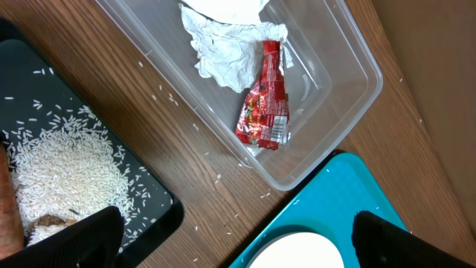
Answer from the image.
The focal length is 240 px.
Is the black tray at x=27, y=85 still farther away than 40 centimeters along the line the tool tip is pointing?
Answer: No
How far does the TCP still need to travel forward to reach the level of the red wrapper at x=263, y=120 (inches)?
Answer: ~9 inches
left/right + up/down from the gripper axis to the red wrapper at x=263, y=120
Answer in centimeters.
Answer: Right 3 centimeters and down 5 centimeters
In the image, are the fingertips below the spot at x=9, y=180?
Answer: Yes
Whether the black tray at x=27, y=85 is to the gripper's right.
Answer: No
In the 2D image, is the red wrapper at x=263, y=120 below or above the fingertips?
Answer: Above
